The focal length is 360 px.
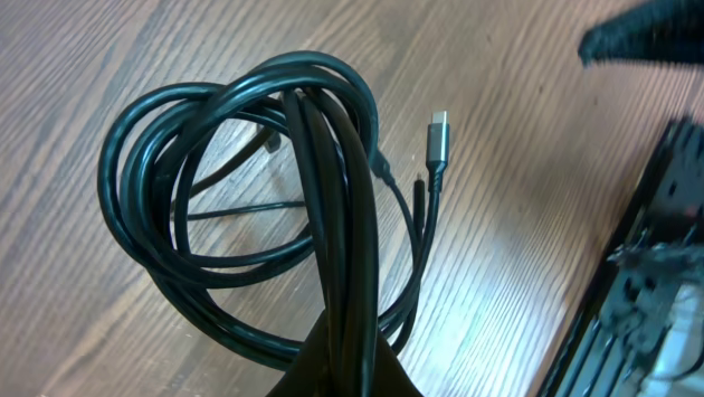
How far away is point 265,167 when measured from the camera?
12.28 inches

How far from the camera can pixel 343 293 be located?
0.223 feet

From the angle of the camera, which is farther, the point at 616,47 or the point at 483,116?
the point at 483,116

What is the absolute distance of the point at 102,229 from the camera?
282 millimetres

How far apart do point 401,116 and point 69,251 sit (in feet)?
0.97

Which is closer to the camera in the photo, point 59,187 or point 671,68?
point 59,187

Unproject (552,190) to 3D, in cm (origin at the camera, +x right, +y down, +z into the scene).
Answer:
(20.5, -0.8, 36.9)

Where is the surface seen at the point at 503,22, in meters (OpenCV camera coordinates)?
(0.157, -0.181, 0.373)

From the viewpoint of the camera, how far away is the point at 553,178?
371 millimetres

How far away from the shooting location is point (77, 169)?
0.925 ft

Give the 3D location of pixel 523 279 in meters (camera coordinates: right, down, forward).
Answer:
(0.169, 0.079, 0.355)

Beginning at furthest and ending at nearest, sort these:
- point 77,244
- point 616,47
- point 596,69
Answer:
point 596,69
point 77,244
point 616,47

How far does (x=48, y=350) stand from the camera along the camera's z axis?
0.879ft

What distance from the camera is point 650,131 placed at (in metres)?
0.40

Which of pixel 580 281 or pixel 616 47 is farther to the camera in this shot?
pixel 580 281

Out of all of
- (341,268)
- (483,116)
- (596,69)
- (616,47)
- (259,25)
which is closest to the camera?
(341,268)

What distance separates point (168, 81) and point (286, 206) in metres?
0.14

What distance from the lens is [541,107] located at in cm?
37.4

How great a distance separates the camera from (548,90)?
0.38 m

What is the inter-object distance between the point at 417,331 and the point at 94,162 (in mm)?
306

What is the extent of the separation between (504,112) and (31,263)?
0.43 meters

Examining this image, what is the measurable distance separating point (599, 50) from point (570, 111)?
247 mm

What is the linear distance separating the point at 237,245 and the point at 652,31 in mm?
292
